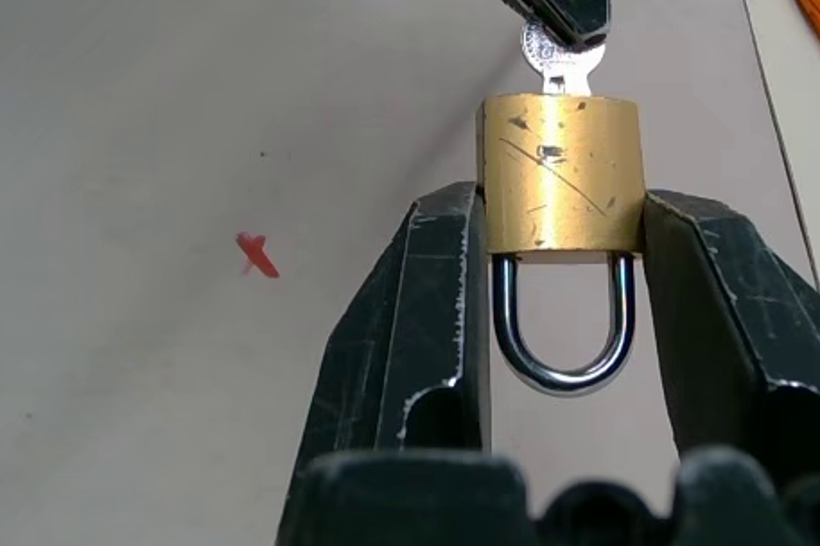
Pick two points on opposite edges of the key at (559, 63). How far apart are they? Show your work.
True size ≈ 1.2 cm
Edges: (524, 53), (591, 73)
Apparent size = √((591 - 524)² + (73 - 53)²) = 70 px
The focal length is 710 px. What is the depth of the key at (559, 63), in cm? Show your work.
Distance from the camera = focal length · true size / apparent size = 710 · 1.2 / 70 = 12.2 cm
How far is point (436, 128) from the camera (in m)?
0.245
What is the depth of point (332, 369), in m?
0.069
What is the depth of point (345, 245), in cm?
21.2
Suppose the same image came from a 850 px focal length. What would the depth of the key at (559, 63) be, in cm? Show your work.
Distance from the camera = focal length · true size / apparent size = 850 · 1.2 / 70 = 14.6 cm
